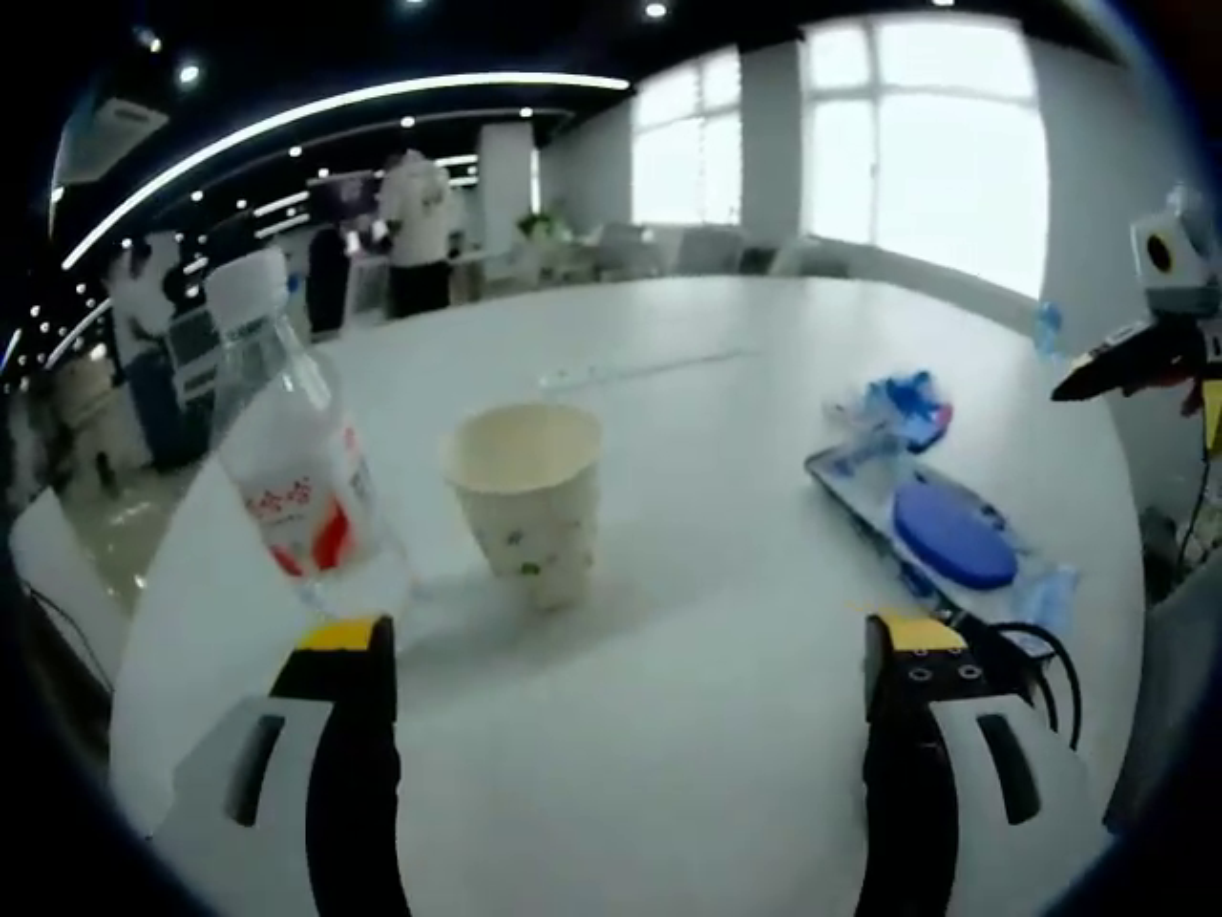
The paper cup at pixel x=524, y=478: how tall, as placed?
It's 7.8 centimetres tall.
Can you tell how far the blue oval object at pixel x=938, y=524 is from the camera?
The blue oval object at pixel x=938, y=524 sits about 20.0 centimetres away.
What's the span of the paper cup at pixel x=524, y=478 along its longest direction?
Estimated 8.5 centimetres.
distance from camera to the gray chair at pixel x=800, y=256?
Somewhere near 134.0 centimetres.
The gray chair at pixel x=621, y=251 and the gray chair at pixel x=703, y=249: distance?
Approximately 71.7 centimetres.
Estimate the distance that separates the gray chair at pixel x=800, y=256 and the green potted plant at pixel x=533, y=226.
Close to 238.5 centimetres.
